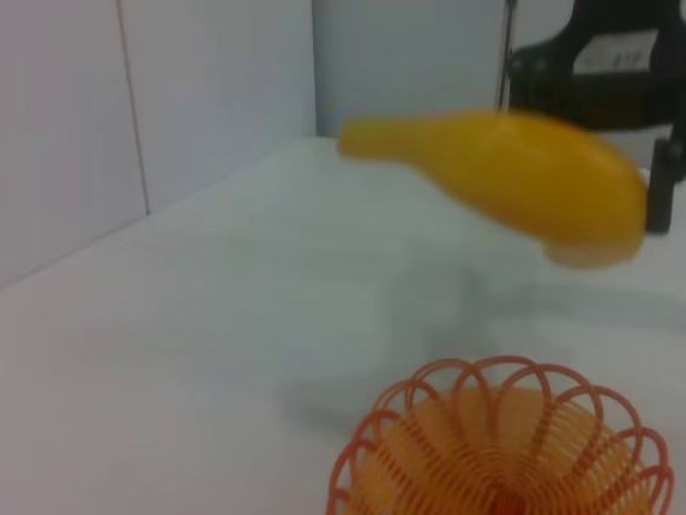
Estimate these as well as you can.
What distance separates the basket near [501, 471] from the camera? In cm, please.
33.3 centimetres

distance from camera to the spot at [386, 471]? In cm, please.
31.2 centimetres

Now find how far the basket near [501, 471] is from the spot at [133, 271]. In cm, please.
35.9 centimetres

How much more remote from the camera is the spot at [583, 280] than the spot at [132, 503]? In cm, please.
21.8 centimetres

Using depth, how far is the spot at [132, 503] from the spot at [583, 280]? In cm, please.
37.0 centimetres

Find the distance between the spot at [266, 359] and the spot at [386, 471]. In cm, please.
16.5 centimetres

